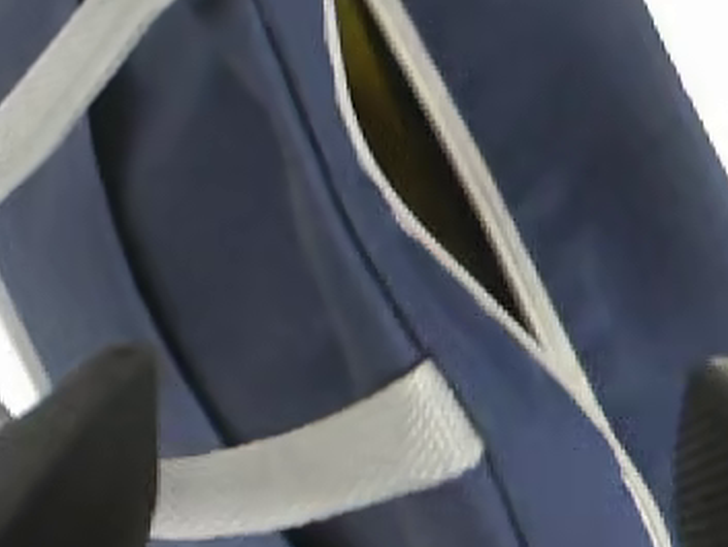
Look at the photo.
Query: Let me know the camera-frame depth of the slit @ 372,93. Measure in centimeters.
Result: 18.9 cm
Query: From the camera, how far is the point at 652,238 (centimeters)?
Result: 20.9 cm
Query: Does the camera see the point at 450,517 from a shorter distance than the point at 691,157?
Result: yes
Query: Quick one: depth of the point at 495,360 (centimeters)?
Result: 18.5 cm
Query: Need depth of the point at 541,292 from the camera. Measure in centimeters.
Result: 19.5 cm
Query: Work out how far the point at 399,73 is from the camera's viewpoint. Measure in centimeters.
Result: 19.0 cm
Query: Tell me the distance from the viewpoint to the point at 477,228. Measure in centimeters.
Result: 19.3 cm
